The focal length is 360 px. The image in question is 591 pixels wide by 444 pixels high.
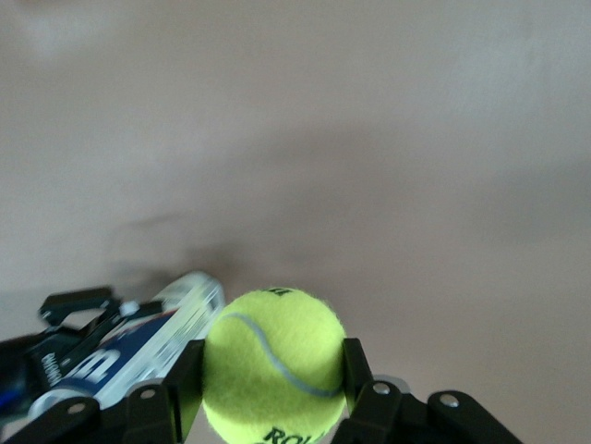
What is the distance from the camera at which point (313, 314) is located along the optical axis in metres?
0.147

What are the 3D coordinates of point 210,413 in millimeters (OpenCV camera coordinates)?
(-34, 73, 137)

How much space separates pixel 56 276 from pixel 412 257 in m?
0.484

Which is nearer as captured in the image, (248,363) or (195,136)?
(248,363)

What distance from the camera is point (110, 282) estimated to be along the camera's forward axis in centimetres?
48.6

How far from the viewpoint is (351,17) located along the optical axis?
0.325 m

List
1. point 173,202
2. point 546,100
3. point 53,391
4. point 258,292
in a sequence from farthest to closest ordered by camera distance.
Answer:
point 173,202, point 546,100, point 53,391, point 258,292

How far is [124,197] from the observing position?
1.447 feet

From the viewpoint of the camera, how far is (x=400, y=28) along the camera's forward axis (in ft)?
1.045

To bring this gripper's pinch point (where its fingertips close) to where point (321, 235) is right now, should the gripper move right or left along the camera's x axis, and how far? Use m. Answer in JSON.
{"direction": "right", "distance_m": 0.037}

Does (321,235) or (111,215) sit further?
(111,215)

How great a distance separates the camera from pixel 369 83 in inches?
13.33

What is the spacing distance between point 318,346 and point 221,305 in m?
0.313

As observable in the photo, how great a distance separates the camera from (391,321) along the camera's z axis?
40.7cm

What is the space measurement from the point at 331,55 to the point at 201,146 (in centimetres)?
16.9

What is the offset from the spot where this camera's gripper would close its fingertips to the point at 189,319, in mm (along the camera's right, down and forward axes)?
(-99, 38, 198)

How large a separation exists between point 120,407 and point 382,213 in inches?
12.01

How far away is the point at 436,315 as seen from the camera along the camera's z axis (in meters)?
0.392

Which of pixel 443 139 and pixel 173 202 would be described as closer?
pixel 443 139

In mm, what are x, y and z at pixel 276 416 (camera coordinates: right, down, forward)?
(-8, 69, 126)

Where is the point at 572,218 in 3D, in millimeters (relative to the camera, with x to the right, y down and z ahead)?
(257, -4, 330)

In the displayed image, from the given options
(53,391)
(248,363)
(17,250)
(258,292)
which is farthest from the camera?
(17,250)

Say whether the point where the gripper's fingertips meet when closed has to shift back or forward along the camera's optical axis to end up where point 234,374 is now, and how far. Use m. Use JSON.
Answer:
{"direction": "back", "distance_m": 0.033}

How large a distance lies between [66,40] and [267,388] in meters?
0.455

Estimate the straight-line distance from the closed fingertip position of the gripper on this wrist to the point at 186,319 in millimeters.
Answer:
222

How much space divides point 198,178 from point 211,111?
7.7 centimetres

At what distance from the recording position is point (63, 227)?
47.7cm
